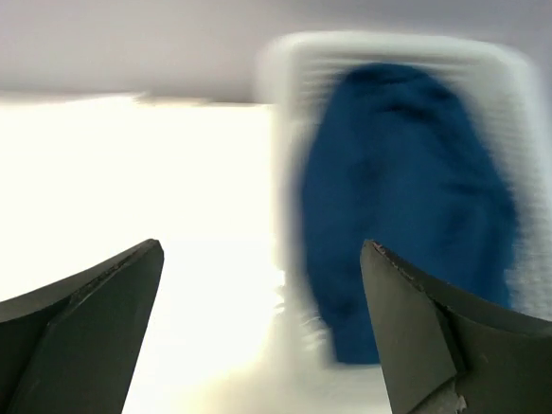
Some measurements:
The spot at pixel (x=483, y=43) is at a depth of 38.2 centimetres.
The camera depth at the spot at pixel (x=402, y=282) is 10.3 centimetres.
From the lens, the spot at pixel (x=76, y=223) is about 40.7 centimetres away.
Behind the spot at pixel (x=6, y=305), at a greater camera distance, sits the spot at pixel (x=188, y=279), by 31.3 centimetres.
Relative to the camera, the spot at pixel (x=447, y=45) sits at a depth of 38.0 centimetres.
The image puts the spot at pixel (x=295, y=289) at a depth of 39.5 centimetres.
